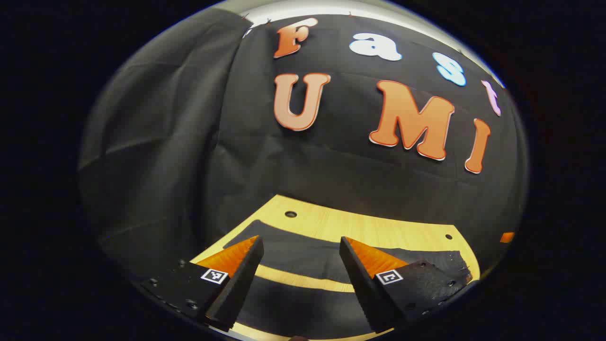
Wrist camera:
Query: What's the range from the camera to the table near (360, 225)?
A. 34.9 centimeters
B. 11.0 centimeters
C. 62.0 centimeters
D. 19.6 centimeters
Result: C
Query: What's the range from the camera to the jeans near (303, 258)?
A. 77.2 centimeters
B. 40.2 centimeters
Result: B
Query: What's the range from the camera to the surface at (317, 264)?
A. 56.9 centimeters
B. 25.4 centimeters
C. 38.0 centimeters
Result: C
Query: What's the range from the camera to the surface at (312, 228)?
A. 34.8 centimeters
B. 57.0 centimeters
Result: B
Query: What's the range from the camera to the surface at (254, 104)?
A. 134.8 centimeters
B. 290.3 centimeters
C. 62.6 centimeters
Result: C
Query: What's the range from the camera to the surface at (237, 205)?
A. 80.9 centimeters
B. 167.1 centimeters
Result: A
